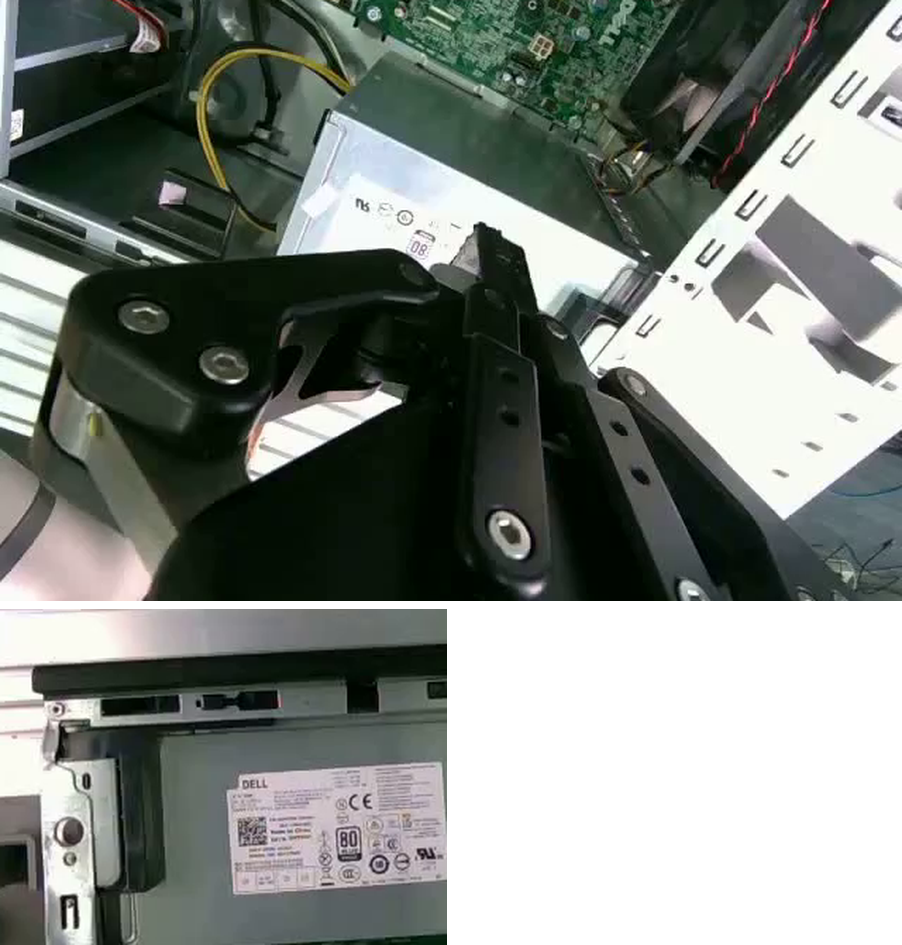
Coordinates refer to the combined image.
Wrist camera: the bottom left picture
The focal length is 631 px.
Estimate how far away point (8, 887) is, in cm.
36.9
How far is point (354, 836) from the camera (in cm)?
22.4
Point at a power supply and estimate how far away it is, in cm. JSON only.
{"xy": [309, 831], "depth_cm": 22.4}
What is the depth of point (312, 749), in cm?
22.4
